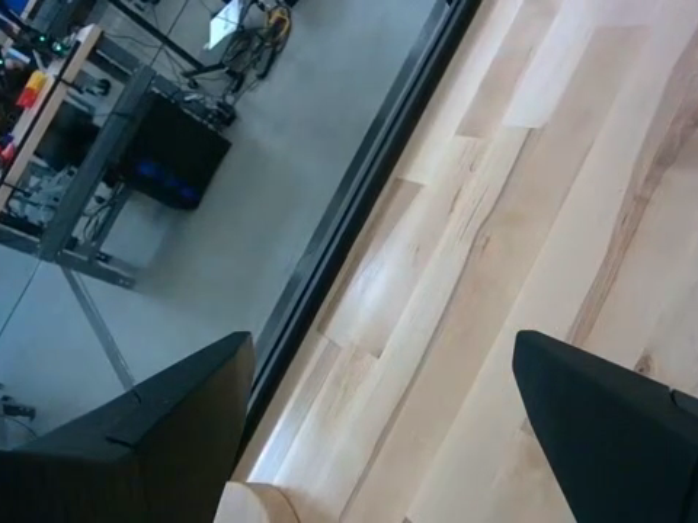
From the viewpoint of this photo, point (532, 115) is 0.40 metres away.
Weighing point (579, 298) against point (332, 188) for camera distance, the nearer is point (579, 298).
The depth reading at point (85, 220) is 2.97 metres.
